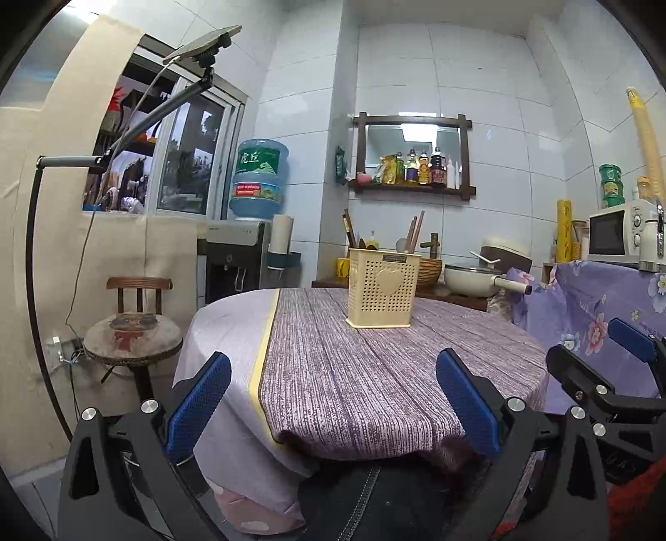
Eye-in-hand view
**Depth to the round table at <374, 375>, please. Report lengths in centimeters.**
30.3 cm

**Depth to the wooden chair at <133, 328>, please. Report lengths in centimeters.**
56.1 cm

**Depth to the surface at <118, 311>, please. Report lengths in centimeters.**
65.6 cm

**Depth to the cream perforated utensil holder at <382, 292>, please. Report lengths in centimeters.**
49.8 cm

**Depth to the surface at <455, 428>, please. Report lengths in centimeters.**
19.6 cm

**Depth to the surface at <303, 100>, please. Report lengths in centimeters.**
119.6 cm

